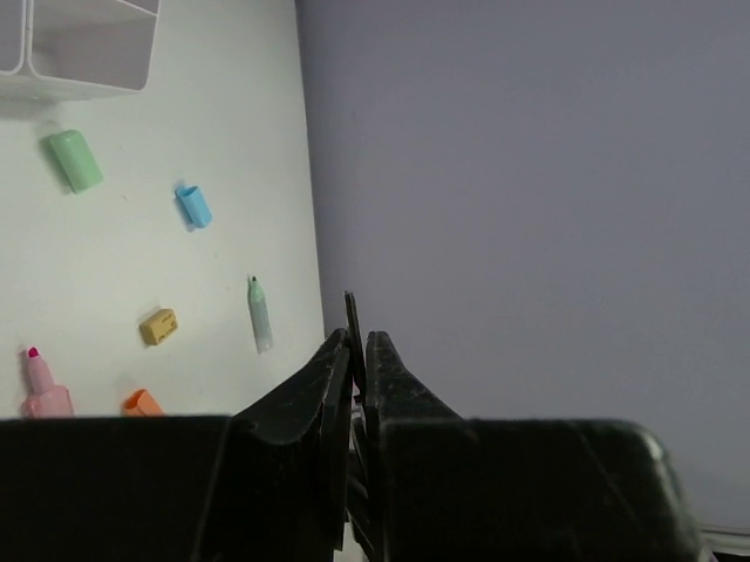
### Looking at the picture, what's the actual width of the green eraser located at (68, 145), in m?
0.022 m

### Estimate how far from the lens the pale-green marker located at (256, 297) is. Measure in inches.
23.3 in

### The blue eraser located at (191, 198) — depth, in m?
0.458 m

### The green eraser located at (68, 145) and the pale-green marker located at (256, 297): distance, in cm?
29.9 cm

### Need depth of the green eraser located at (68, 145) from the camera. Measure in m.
0.323 m

